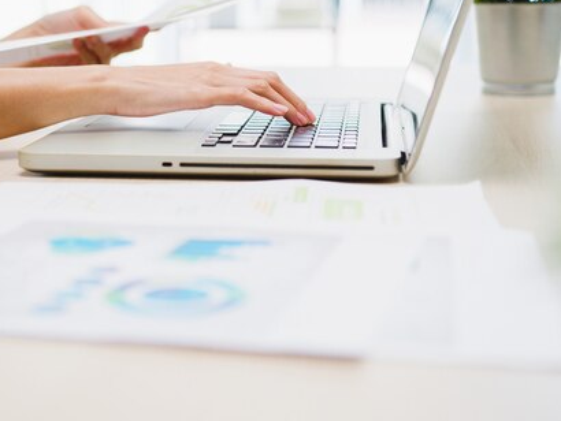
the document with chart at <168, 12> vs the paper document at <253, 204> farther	document with chart
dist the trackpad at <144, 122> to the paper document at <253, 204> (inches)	8.5
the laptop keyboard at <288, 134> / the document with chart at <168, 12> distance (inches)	7.5
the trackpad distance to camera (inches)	37.3
